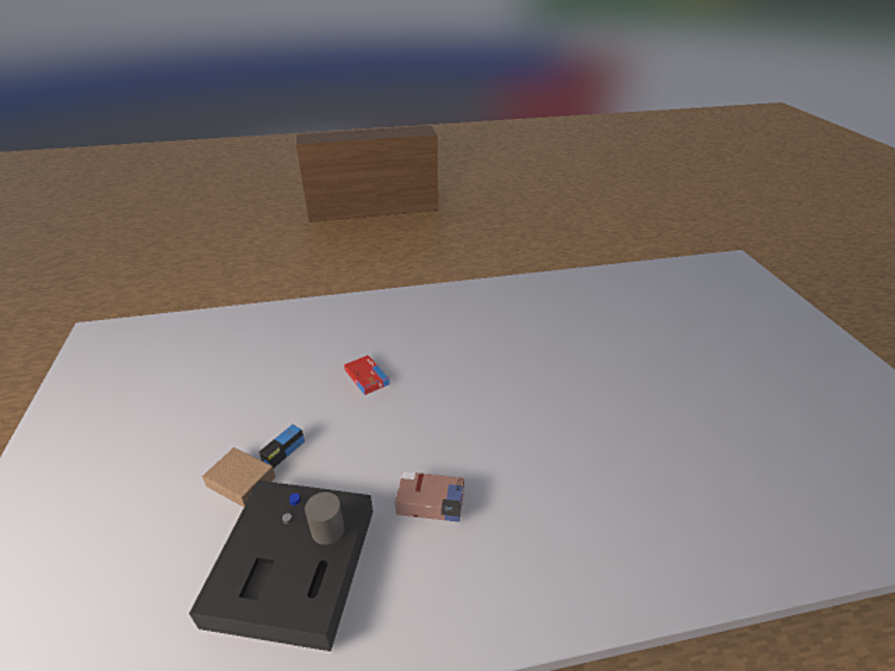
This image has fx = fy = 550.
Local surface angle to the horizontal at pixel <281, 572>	0 degrees
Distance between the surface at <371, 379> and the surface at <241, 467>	28.1 cm
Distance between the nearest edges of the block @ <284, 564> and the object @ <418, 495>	3.6 cm
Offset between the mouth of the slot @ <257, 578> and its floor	1.1 cm
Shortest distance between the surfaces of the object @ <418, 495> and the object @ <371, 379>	21.7 cm
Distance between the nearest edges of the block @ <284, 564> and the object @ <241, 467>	1.0 cm
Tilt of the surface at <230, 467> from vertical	90 degrees
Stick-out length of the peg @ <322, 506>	5.4 cm
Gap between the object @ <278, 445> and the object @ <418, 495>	19.4 cm
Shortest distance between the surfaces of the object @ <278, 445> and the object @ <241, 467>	0.8 cm
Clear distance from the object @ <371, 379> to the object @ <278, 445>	14.3 cm
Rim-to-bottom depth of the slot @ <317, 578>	1.7 cm
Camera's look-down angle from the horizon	38 degrees
